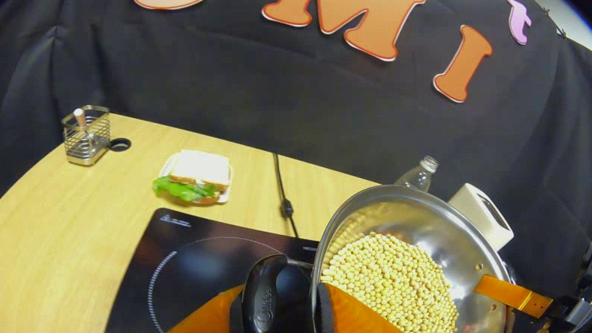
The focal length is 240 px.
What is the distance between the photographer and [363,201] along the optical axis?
196 mm

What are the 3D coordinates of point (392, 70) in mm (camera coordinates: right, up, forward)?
(253, 283, 544)

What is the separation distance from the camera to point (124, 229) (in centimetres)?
28.8

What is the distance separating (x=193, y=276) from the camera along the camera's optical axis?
231 mm

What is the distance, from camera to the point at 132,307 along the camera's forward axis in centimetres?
16.4

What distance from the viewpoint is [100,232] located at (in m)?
0.261

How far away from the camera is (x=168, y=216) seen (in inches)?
11.78

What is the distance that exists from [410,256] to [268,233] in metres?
0.207

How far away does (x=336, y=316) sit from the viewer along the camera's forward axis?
0.285ft

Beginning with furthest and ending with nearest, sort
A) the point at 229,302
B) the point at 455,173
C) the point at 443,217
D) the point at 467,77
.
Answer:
the point at 455,173
the point at 467,77
the point at 443,217
the point at 229,302

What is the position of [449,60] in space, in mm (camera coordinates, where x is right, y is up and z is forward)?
(435, 343, 510)

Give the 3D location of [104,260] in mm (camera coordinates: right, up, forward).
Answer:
(-260, -143, 226)

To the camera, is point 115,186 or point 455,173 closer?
point 115,186

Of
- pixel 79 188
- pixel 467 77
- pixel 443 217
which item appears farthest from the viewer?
pixel 467 77

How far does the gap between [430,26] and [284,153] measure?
600 mm

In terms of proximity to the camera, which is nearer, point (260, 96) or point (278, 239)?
point (278, 239)

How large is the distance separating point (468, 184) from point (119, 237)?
2.405ft

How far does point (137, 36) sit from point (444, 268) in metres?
0.852

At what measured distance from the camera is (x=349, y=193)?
2.075ft

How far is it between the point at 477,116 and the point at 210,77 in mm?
806

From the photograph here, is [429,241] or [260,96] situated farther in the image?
[260,96]

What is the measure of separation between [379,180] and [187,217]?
0.609 meters

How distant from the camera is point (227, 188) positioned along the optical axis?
457 millimetres
